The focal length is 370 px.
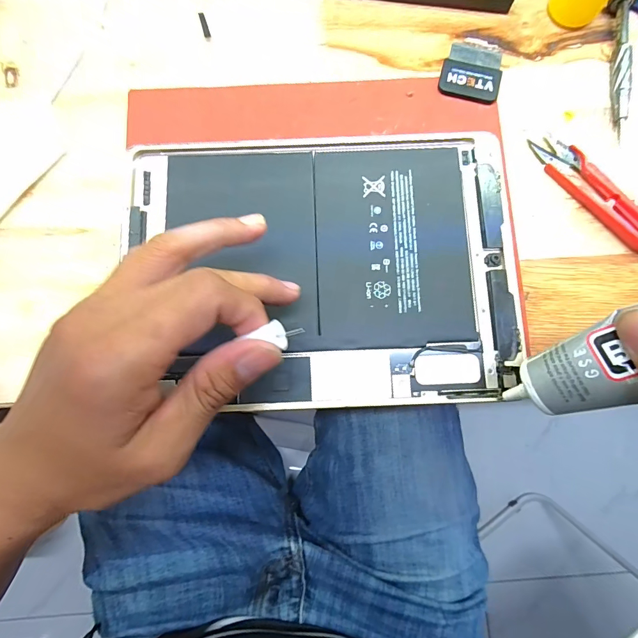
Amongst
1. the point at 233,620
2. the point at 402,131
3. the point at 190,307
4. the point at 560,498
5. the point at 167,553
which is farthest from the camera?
the point at 560,498

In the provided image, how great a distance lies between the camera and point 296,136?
0.783ft

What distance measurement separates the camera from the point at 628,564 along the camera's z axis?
2.481 ft

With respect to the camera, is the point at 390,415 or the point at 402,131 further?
the point at 390,415

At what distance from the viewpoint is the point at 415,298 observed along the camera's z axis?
0.723ft

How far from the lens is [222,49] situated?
0.262m

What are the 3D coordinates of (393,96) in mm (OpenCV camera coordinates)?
(50, -149, 247)

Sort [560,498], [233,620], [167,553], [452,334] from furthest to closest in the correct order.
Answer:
1. [560,498]
2. [167,553]
3. [233,620]
4. [452,334]

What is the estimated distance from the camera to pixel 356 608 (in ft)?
1.060

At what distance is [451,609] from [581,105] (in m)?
0.407

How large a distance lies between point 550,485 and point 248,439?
0.805 metres

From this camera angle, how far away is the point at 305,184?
0.233 meters

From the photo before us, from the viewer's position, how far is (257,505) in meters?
0.364

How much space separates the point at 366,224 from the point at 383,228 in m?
0.011

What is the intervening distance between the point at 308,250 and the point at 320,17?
17.9 centimetres

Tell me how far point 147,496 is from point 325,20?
432 millimetres

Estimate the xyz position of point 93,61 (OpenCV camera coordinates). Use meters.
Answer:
(-0.160, -0.182, 0.261)

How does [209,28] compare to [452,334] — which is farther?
[209,28]

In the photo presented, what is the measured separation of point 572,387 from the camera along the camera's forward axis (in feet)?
0.547

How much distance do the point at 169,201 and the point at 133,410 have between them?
15.1 cm

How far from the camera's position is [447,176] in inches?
9.16

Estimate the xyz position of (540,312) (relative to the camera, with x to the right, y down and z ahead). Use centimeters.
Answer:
(13.8, -0.4, 22.9)

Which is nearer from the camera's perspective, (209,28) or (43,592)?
(209,28)
